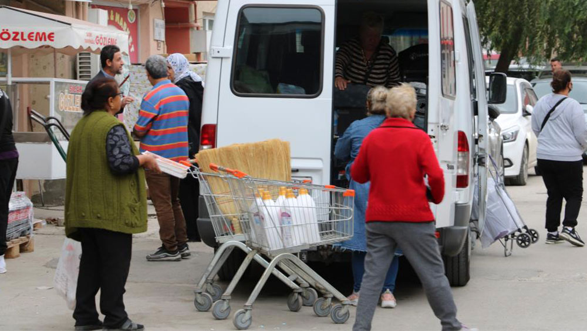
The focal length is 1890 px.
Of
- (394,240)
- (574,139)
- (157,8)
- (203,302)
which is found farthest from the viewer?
(157,8)

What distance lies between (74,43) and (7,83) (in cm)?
129

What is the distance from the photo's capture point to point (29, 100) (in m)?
25.2

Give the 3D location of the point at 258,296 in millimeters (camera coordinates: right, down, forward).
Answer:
(-272, 1019, 14742)

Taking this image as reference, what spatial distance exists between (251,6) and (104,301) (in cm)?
300

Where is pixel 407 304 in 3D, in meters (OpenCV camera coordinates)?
(0.85, 1.04, 14.20)

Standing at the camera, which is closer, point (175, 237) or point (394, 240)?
point (394, 240)

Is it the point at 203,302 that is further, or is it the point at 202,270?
the point at 202,270

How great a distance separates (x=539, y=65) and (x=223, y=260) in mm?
38222

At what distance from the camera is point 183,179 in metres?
19.4

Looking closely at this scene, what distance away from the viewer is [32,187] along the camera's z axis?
26141mm

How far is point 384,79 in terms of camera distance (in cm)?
1722

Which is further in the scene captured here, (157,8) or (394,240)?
(157,8)

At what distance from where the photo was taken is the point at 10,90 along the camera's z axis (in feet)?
71.3

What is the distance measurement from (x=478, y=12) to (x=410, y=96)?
37.8 m

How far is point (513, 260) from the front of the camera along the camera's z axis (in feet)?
60.4

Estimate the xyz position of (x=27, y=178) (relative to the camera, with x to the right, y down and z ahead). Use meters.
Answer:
(-3.01, 0.15, 21.45)

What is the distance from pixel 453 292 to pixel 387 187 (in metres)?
4.31

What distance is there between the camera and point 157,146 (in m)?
17.0

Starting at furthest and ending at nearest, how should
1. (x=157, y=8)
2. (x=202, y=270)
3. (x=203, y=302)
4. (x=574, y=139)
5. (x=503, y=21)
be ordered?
(x=503, y=21), (x=157, y=8), (x=574, y=139), (x=202, y=270), (x=203, y=302)

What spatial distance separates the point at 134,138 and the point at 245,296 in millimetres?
2881

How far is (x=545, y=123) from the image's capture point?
67.1 feet

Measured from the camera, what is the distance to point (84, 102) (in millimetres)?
11906
